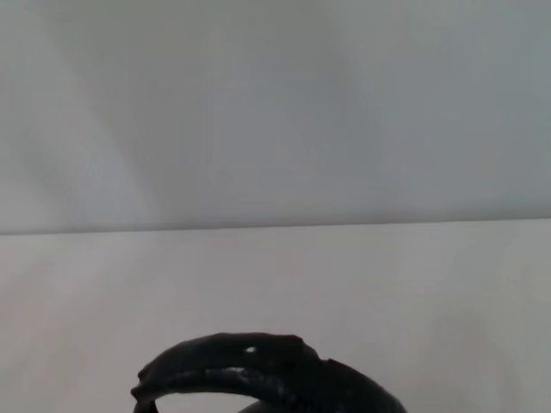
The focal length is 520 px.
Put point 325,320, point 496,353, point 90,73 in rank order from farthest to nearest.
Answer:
point 90,73, point 325,320, point 496,353

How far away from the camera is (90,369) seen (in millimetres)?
424

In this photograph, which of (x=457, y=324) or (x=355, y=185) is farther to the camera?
(x=355, y=185)

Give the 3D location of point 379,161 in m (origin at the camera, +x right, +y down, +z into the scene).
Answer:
(0.080, -0.038, 0.425)

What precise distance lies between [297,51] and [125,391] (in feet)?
0.925

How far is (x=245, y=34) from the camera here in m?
0.397

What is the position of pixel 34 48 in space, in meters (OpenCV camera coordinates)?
(-0.233, -0.151, 0.498)

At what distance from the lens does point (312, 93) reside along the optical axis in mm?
407

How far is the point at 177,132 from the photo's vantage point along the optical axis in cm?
49.4

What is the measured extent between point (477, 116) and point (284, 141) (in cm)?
15.7

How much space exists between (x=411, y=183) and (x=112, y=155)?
31.5 centimetres

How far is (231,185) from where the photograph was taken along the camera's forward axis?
511 millimetres

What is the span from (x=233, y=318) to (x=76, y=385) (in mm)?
135

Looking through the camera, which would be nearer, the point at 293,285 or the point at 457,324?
the point at 457,324

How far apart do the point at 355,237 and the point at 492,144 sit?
0.423 feet

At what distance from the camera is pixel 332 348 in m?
0.349

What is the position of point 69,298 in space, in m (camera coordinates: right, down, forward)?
(-0.214, 0.092, 0.530)

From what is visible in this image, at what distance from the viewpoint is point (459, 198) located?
1.369 feet

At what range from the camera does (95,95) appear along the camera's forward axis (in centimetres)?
50.7

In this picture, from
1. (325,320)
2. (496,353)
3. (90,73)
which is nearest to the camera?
(496,353)

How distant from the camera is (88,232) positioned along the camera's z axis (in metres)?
0.650

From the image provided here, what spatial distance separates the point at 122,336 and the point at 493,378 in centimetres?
29.4

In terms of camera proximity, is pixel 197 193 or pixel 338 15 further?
pixel 197 193
